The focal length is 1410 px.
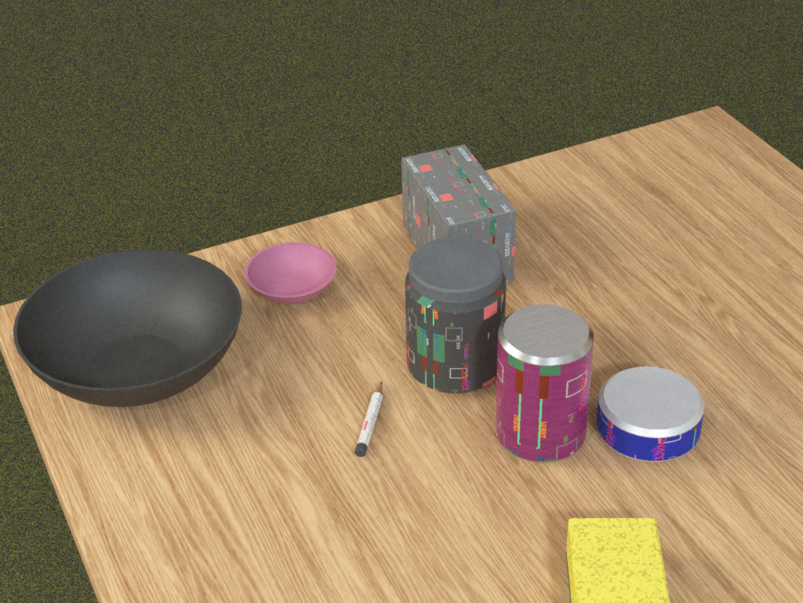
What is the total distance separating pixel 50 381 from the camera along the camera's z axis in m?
1.141

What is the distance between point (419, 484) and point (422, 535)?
5.5 cm

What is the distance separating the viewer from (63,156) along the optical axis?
2807 mm

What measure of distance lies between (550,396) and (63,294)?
0.457 m

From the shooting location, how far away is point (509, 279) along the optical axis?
4.334ft

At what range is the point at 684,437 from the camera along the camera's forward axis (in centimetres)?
111.7

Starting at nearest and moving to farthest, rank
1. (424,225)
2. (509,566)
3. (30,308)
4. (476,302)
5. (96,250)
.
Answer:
(509,566)
(476,302)
(30,308)
(424,225)
(96,250)

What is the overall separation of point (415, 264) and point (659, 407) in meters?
0.228

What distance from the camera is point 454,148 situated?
53.60 inches

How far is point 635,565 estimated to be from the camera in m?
0.994

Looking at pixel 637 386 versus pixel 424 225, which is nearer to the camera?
pixel 637 386

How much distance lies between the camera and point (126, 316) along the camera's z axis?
1.276 m

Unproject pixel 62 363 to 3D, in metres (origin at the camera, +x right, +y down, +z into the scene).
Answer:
(-0.294, 0.054, 1.222)

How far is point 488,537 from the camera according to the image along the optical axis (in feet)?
3.511

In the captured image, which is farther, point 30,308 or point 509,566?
point 30,308

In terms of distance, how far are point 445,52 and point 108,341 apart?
1.981 meters

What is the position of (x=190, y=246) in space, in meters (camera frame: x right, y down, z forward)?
(-0.383, -0.100, 2.555)

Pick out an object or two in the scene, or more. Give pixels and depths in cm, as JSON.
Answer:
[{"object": "can", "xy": [543, 382], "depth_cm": 107.5}]
